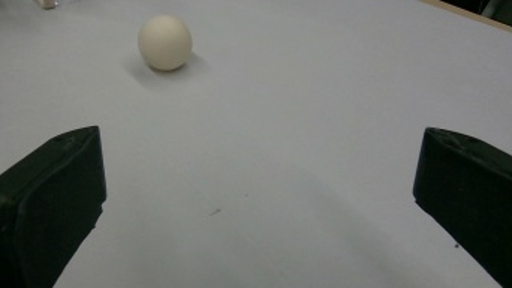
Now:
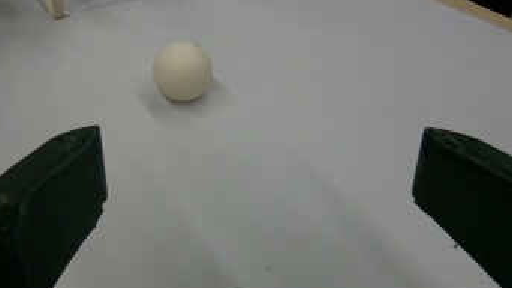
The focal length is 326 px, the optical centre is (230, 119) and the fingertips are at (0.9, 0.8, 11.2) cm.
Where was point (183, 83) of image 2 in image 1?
[167, 52]
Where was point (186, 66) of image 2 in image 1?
[169, 37]
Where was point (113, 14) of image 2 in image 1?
[100, 5]
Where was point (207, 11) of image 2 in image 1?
[187, 2]
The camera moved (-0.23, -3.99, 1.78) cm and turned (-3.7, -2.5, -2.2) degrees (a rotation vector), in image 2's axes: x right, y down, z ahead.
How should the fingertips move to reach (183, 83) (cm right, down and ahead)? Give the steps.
Same point in image 1: (167, 52)
Lens distortion: small
With the camera's turn undone = (167, 52) rotated by (3.7, 2.5, 2.2) degrees = (184, 28)
Parallax in y = 28 - 83 = -55 px
Pixels from centre = 28 - 119 = -91 px
Depth = (focal length * move down - pixels from centre * move ahead) / parallax = (326 * (-3.99) - (-91) * 1.78) / (-55) = (-1300.74 - (-161.98)) / (-55) = -1138.76 / (-55) = 20.7 cm
Right of the camera = (x - centre x) * depth / focal length = (183 - 230) * 20.7 / 326 = -3.0 cm
Down from the camera = (y - centre y) * depth / focal length = (83 - 119) * 20.7 / 326 = -2.3 cm
From the fingertips = (right, down, depth) - fingertips = (-3.0, -2.3, 20.7) - (0.9, 0.8, 11.2) = (-3.9, -3.1, 9.5) cm
Between the fingers? no
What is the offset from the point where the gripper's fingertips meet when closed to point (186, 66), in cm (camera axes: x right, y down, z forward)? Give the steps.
Same point in image 1: (169, 37)
Lens distortion: small
With the camera's turn undone = (169, 37) rotated by (3.7, 2.5, 2.2) degrees = (186, 13)
Parallax in y = 13 - 66 = -53 px
Pixels from centre = 13 - 119 = -106 px
Depth = (focal length * move down - pixels from centre * move ahead) / parallax = (326 * (-3.99) - (-106) * 1.78) / (-53) = (-1300.74 - (-188.68)) / (-53) = -1112.06 / (-53) = 21.0 cm
Right of the camera = (x - centre x) * depth / focal length = (186 - 230) * 21.0 / 326 = -2.8 cm
Down from the camera = (y - centre y) * depth / focal length = (66 - 119) * 21.0 / 326 = -3.4 cm
From the fingertips = (right, down, depth) - fingertips = (-2.8, -3.4, 21.0) - (0.9, 0.8, 11.2) = (-3.7, -4.2, 9.8) cm
Between the fingers? no
